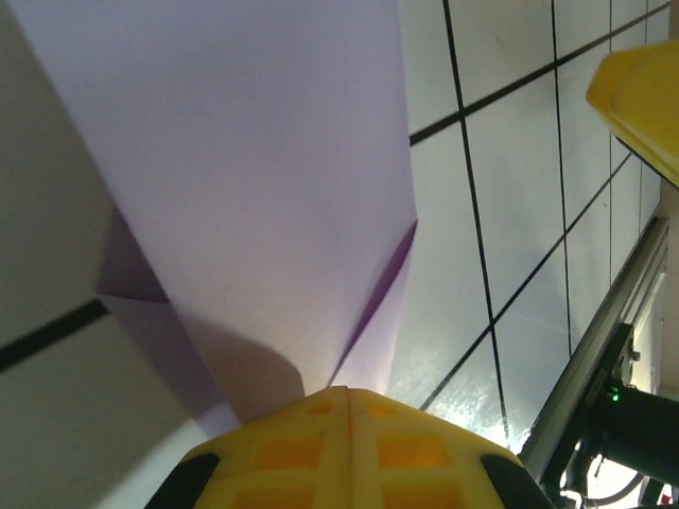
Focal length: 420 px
The estimated depth of the paper at <264, 191> from the camera is 10.4 centimeters.
In the depth comparison of the spot at pixel <283, 461> and the spot at pixel <399, 245>, the closer one is the spot at pixel <283, 461>.
The direct distance between the spot at pixel <432, 425> and the paper at <264, 191> works out to 6.5 centimeters.
From where the picture was taken, the spot at pixel <603, 370> is about 35.8 centimeters away.
